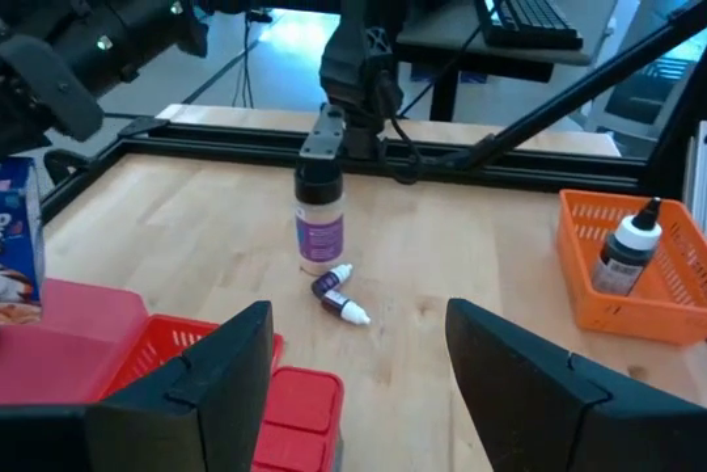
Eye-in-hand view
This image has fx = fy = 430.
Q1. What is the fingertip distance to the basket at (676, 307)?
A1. Right now, the basket at (676, 307) is 345 millimetres from the gripper tips.

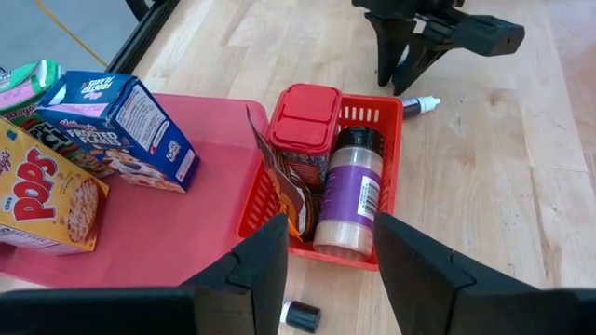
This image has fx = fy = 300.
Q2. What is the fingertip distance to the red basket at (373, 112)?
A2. Right now, the red basket at (373, 112) is 193 millimetres from the gripper tips.

